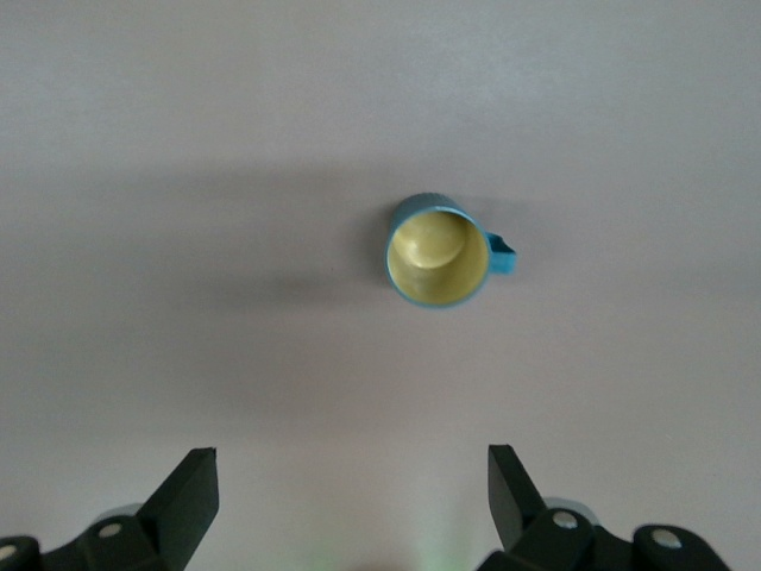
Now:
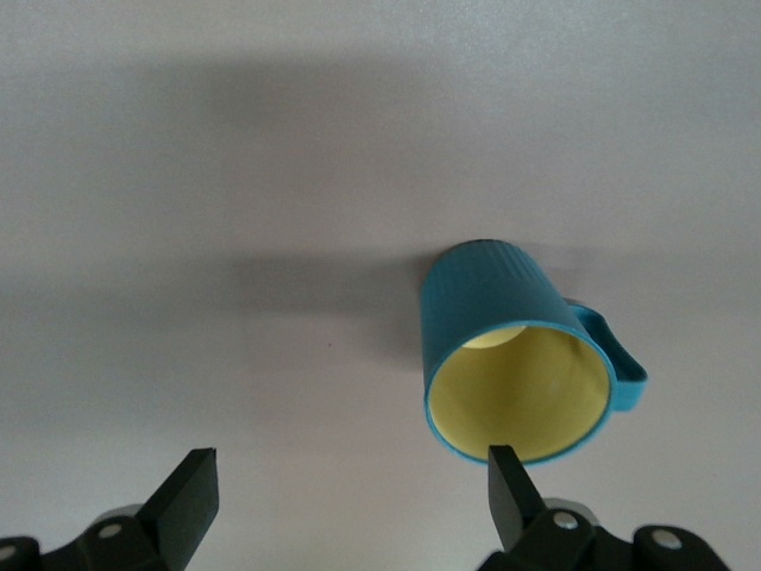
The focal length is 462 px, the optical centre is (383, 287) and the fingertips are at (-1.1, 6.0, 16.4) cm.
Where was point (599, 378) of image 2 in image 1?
[481, 251]
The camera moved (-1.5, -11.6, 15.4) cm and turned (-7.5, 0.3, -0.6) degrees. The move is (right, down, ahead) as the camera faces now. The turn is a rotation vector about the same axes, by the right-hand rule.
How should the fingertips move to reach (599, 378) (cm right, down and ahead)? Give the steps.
Same point in image 1: (481, 251)
Lens distortion: small
With the camera's turn undone = (481, 251) rotated by (7.5, -0.3, 0.6) degrees = (481, 190)
Shift in y = 190 - 378 = -188 px
Pixels from centre = 190 - 287 = -97 px
Depth = (focal length × move down - pixels from centre × move ahead) / shift = (462 × (-11.6) - (-97) × 15.4) / (-188) = (-5359.2 - (-1493.8)) / (-188) = -3865.4 / (-188) = 20.6 cm
Right of the camera = (x - centre x) × depth / focal length = (599 - 383) × 20.6 / 462 = 9.6 cm
Down from the camera = (y - centre y) × depth / focal length = (378 - 287) × 20.6 / 462 = 4.1 cm
From the fingertips = (right, down, depth) - fingertips = (9.6, 4.1, 20.6) - (-1.1, 6.0, 16.4) = (10.7, -1.9, 4.2) cm
If I closed now, would that point be between the fingertips? no
